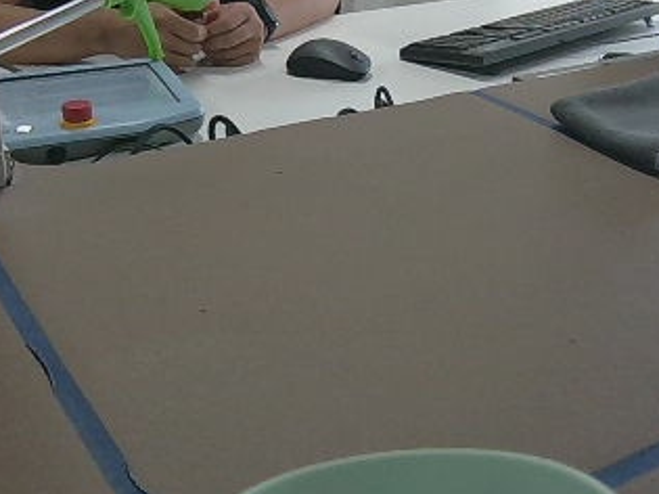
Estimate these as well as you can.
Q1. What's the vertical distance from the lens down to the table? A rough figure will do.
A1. 9 inches

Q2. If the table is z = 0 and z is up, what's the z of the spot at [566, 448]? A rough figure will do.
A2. 0 inches

